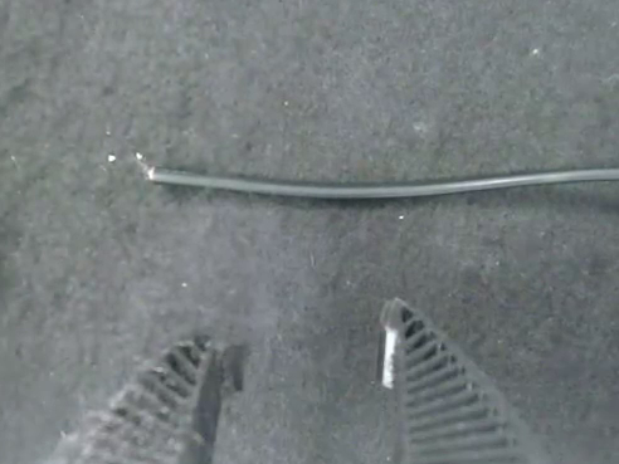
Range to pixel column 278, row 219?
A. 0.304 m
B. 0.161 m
B.

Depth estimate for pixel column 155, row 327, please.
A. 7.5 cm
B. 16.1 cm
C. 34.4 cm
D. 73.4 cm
B.

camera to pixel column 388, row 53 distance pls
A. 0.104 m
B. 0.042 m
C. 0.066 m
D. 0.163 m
D.

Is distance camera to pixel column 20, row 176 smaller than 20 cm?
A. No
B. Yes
B.

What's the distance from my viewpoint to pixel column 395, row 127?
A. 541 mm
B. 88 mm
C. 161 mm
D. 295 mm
C.

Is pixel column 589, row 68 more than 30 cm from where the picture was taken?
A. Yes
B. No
B.

